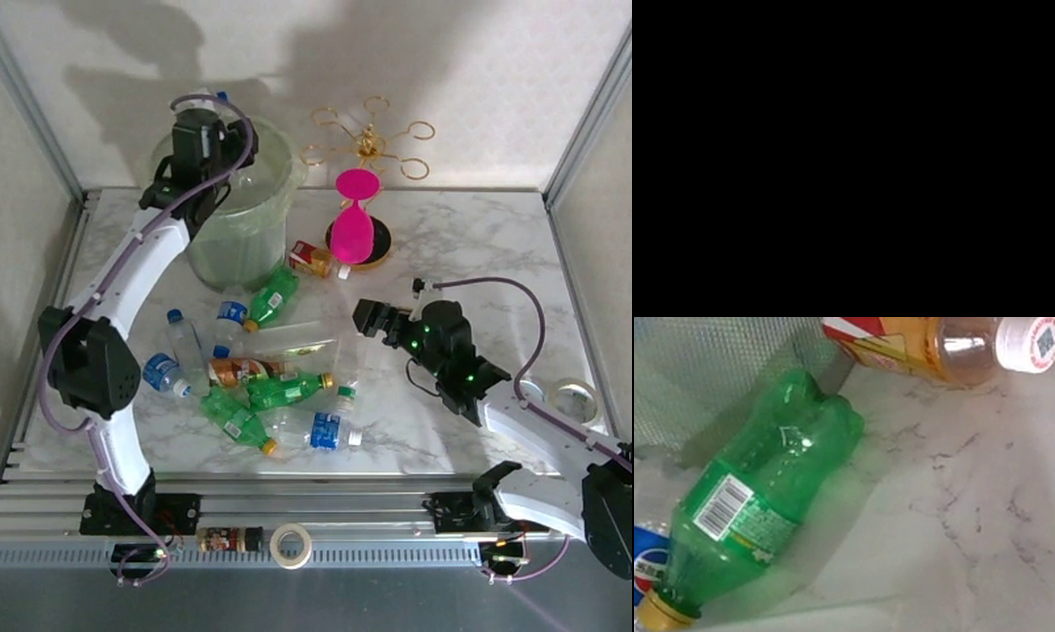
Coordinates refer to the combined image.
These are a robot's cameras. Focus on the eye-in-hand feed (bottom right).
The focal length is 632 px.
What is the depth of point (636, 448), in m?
0.399
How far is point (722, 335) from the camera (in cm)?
34.8
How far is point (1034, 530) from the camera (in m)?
0.276
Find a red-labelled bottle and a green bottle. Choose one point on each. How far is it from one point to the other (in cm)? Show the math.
Red-labelled bottle: pixel (935, 332), depth ~ 30.4 cm
Green bottle: pixel (759, 482), depth ~ 32.7 cm
Offset in the image plane ~ 11.6 cm
Depth offset = 32.7 - 30.4 = 2.3 cm
Total distance = sqrt(offset in the image plane**2 + depth offset**2) = sqrt(11.6**2 + 2.3**2) = 11.8 cm
